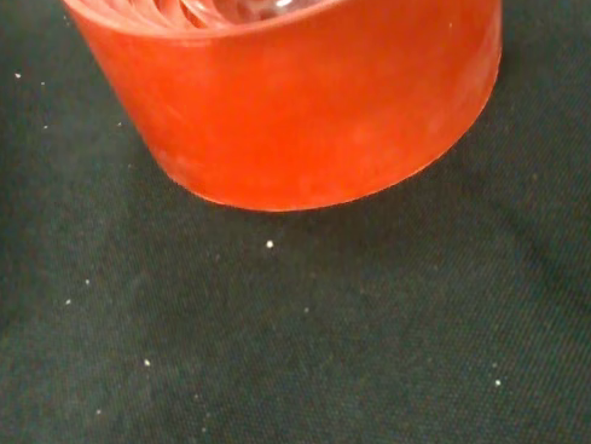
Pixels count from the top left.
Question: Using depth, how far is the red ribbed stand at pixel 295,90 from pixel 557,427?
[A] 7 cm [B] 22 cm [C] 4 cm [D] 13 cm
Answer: A

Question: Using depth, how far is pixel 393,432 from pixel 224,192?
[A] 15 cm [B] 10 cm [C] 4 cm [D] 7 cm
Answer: D

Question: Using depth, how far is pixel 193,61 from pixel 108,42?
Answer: 2 cm

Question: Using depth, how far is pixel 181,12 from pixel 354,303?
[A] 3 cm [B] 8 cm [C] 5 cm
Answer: B

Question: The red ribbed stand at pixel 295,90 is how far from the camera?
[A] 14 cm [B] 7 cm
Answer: A

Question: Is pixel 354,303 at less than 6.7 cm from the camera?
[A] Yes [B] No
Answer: B

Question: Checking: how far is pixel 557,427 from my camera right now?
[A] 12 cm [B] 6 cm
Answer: A

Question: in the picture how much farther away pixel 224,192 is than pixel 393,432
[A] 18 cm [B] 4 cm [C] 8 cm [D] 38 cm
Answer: B

